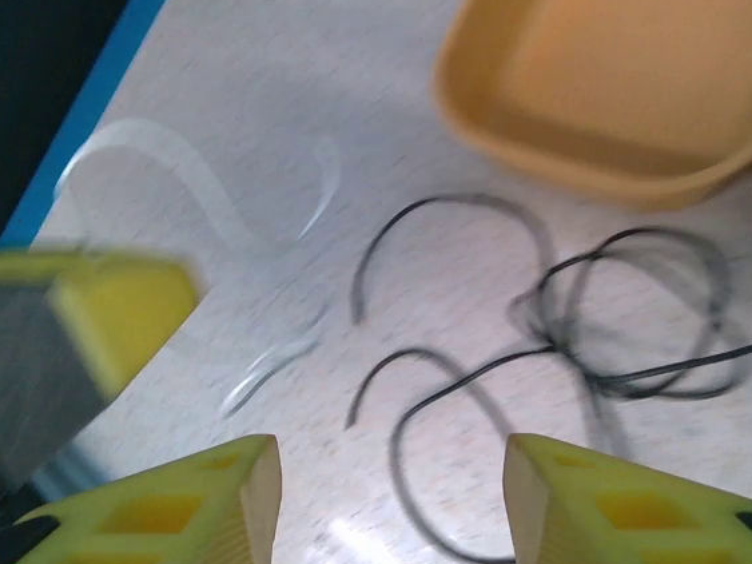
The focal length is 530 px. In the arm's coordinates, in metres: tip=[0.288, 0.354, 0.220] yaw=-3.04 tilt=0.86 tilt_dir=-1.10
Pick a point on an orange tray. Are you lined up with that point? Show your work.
Orange tray: pixel (627, 71)
Where the gripper would land if lowered vertically: (546, 448)
Error right in the picture ≈ 0.068 m
Error up in the picture ≈ 0.207 m
Picture right, in the arm's axes = (cos(yaw), sin(yaw)) = (cos(-3.04), sin(-3.04)) = (-0.995, -0.101)
Picture up, in the arm's axes = (-sin(yaw), cos(yaw)) = (0.101, -0.995)
Move = error right × picture right + error up × picture up = 0.068 × (-0.995, -0.101) + 0.207 × (0.101, -0.995) = (-0.047, -0.213) m
Goal = tip + move = (0.288, 0.354) + (-0.047, -0.213) = (0.241, 0.141) m
Distance to move = √((-0.047)² + (-0.213)²) = 0.218 m
Lined up (within 0.02 m)? 0.218 ≥ 0.02, so no
